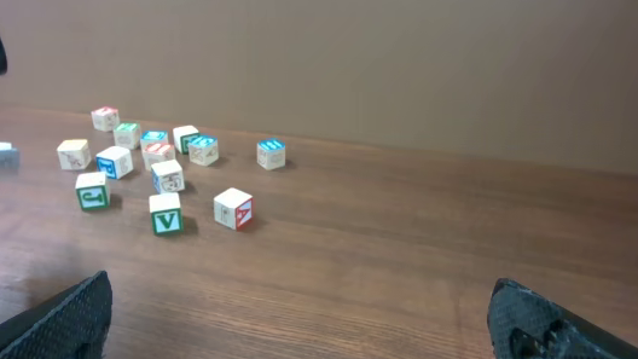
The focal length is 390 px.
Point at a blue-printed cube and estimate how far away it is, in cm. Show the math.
Pixel: (271, 148)
Edges: (270, 139), (272, 168)
Apparent size = sqrt((272 - 270)^2 + (168 - 139)^2) = 29 px
True size: about 3.9 cm
Depth = focal length * true size / apparent size = 390 * 3.9 / 29 = 52.4 cm
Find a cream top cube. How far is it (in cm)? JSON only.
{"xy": [163, 202], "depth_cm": 39.8}
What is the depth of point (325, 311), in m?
0.32
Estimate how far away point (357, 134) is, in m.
0.61
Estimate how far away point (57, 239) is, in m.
0.38
